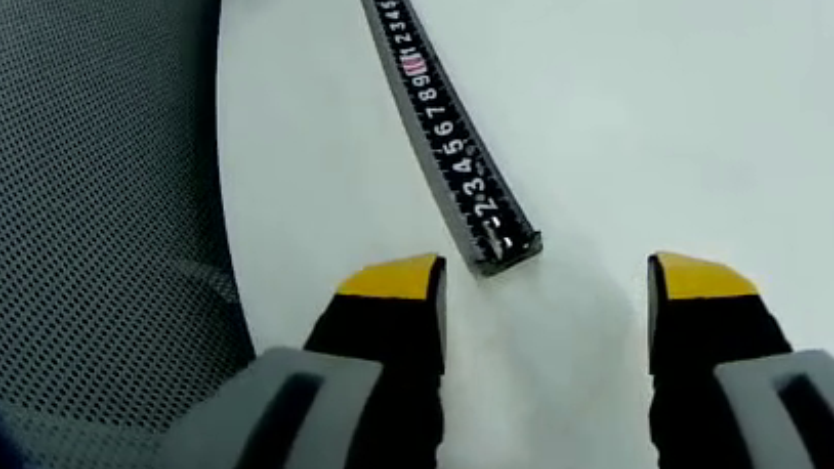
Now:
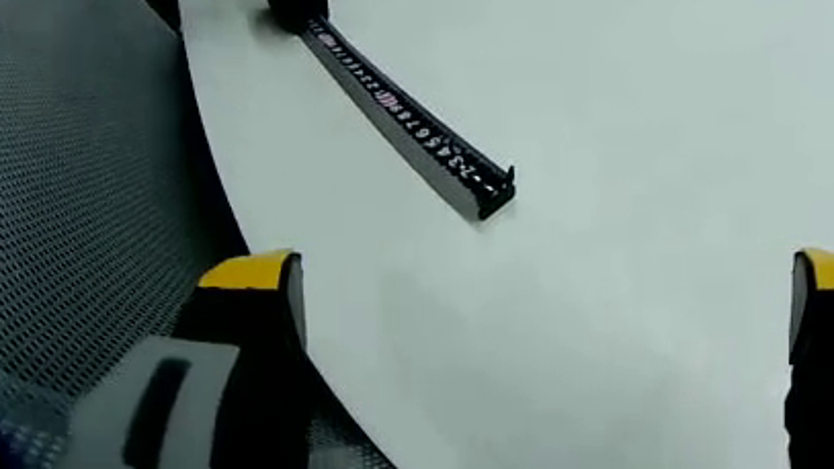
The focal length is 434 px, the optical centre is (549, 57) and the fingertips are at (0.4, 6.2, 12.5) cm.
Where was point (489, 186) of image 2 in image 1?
[507, 238]
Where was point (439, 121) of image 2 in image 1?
[466, 115]
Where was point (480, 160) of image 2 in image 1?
[504, 196]
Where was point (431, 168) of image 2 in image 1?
[441, 187]
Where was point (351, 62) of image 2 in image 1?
out of view
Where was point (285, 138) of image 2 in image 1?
[293, 90]
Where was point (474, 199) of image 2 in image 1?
[480, 254]
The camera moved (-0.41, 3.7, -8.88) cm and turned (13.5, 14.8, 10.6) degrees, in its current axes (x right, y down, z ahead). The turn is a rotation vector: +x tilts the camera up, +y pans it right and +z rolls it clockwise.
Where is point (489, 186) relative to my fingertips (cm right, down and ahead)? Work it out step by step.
In image 1: (507, 238)
Lens distortion: small
With the camera's turn undone = (507, 238) rotated by (-13.5, -14.8, -10.6) degrees = (426, 406)
Shift in y = 406 − 186 = 220 px
Pixels from centre = 406 − 57 = 349 px
Depth = (focal length × move down − pixels from centre × move ahead) ÷ shift = (434 × 3.7 − 349 × (-8.88)) ÷ 220 = (1605.8 − (-3099.12)) ÷ 220 = 4704.92 ÷ 220 = 21.4 cm
Right of the camera ≈ -3.1 cm
Down from the camera ≈ 6.7 cm
Offset = (right, down, depth) − fingertips = (-3.1, 6.7, 21.4) − (0.4, 6.2, 12.5) = (-3.5, 0.5, 8.9) cm
Between the fingers? no
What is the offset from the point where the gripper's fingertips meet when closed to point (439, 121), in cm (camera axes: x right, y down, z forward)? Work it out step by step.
In image 1: (466, 115)
Lens distortion: small
With the camera's turn undone = (466, 115) rotated by (-13.5, -14.8, -10.6) degrees = (355, 264)
Shift in y = 264 − 121 = 143 px
Pixels from centre = 264 − 57 = 207 px
Depth = (focal length × move down − pixels from centre × move ahead) ÷ shift = (434 × 3.7 − 207 × (-8.88)) ÷ 143 = (1605.8 − (-1838.16)) ÷ 143 = 3443.96 ÷ 143 = 24.1 cm
Right of the camera ≈ -6.3 cm
Down from the camera ≈ 3.7 cm
Offset = (right, down, depth) − fingertips = (-6.3, 3.7, 24.1) − (0.4, 6.2, 12.5) = (-6.7, -2.5, 11.6) cm
Between the fingers? no
